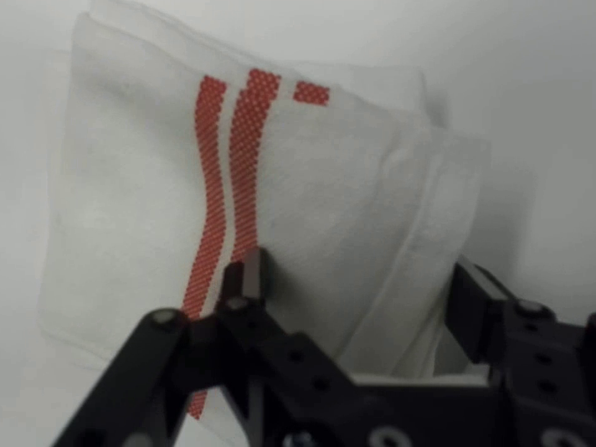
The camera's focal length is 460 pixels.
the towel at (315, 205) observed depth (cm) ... 15.5
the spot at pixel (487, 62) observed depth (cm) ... 16.4
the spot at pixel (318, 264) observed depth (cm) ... 15.7
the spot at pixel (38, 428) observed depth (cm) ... 25.9
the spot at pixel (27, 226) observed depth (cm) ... 22.2
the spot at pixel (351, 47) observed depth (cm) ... 17.1
